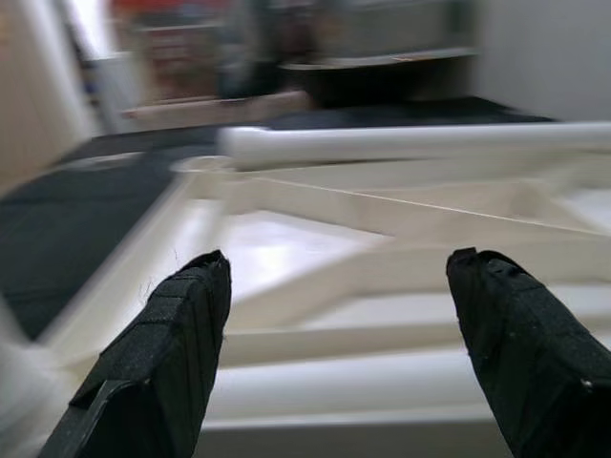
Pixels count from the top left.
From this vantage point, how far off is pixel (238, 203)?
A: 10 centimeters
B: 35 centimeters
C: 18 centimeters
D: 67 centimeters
B
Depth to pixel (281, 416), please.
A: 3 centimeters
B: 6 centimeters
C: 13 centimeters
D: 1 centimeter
C
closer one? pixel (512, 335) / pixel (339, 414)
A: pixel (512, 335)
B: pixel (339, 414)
A
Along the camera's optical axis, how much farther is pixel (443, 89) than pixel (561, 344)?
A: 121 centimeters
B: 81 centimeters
B
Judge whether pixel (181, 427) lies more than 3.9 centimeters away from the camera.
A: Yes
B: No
A
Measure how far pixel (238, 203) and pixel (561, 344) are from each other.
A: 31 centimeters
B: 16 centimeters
A
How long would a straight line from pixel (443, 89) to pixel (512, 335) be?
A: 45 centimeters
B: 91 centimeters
B
